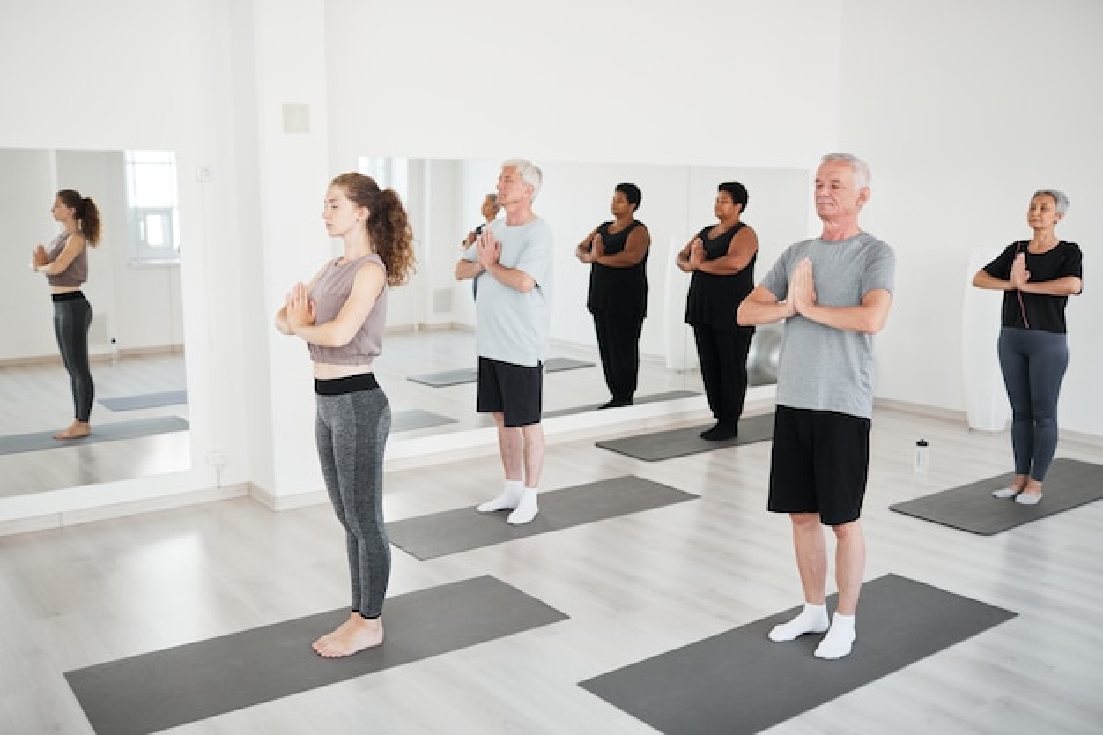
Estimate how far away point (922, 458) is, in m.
5.395
